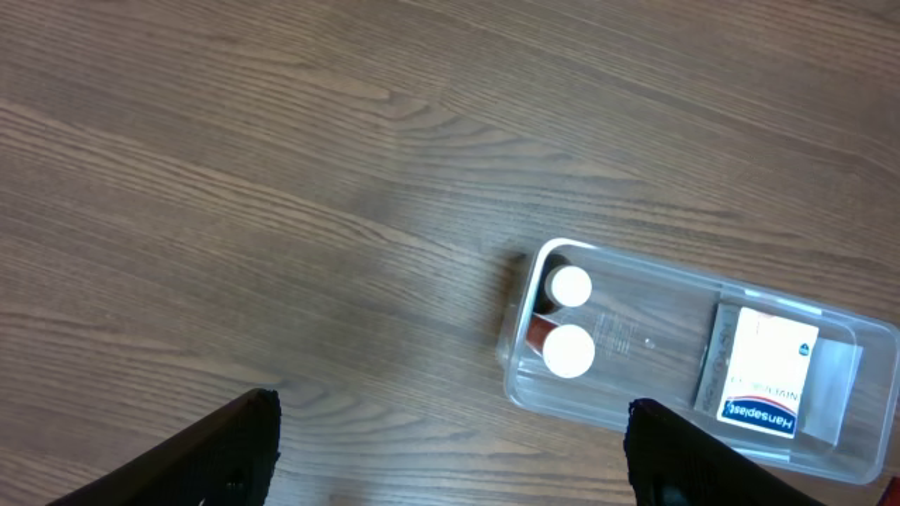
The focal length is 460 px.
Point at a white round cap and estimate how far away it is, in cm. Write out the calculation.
Location: (567, 352)
Endpoints: (542, 351), (594, 351)
Apparent span = 594 − 542 = 52 px
True span ≈ 3.5 cm
Depth = focal length × true span ÷ apparent span = 460 × 3.5 ÷ 52 = 31.0 cm
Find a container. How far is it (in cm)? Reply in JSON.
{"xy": [644, 316], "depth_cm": 45.1}
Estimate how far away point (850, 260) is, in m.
0.476
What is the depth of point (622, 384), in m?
0.447
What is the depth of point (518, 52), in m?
0.444
